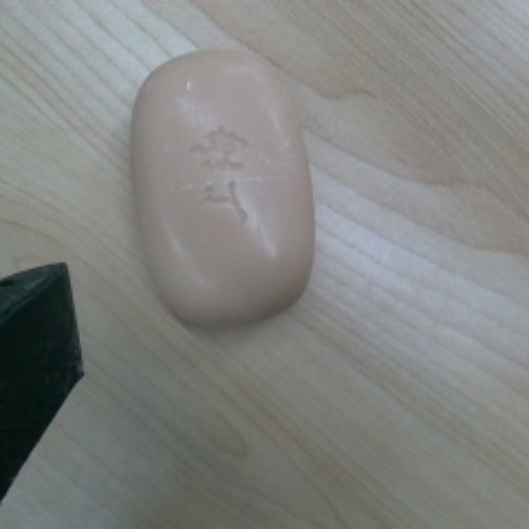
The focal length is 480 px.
Q1. how wide would u say the pale peach oval soap is
A1. 2.2 inches

Q2. Need the pale peach oval soap's length.
A2. 3.5 inches

